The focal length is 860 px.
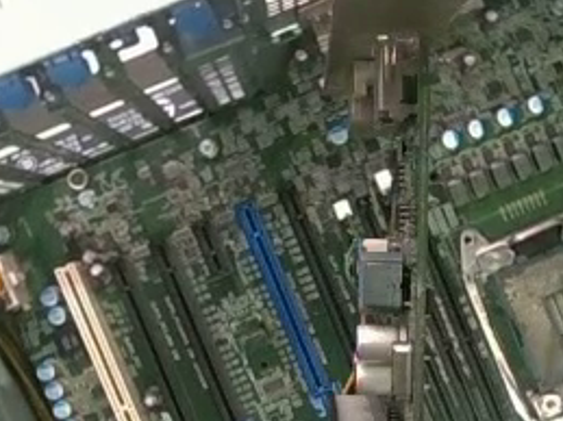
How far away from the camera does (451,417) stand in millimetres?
376

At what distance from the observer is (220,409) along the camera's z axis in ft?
1.234

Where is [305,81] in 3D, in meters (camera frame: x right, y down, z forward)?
(0.011, -0.057, 0.385)

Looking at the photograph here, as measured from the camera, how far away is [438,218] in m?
0.382

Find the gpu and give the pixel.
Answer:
[381,365]

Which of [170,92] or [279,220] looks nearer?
[170,92]

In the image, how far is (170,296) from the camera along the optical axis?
1.257 feet

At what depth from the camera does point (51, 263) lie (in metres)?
0.386

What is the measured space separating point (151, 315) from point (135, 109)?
10.3 centimetres

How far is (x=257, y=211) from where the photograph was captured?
0.384 meters

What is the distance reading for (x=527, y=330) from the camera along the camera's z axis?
1.236 feet

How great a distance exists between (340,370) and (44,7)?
0.209m

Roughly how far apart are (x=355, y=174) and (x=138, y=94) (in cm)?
11.6

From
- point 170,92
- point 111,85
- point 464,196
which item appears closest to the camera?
point 111,85

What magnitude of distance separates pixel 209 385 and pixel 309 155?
11.1cm

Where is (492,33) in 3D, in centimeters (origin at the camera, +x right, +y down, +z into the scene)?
(9.5, -7.9, 38.4)

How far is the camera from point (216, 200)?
1.266 feet

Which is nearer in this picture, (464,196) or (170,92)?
(170,92)
